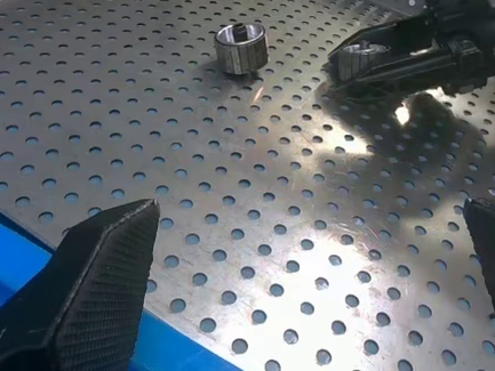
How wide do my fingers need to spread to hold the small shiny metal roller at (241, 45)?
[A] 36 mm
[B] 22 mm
A
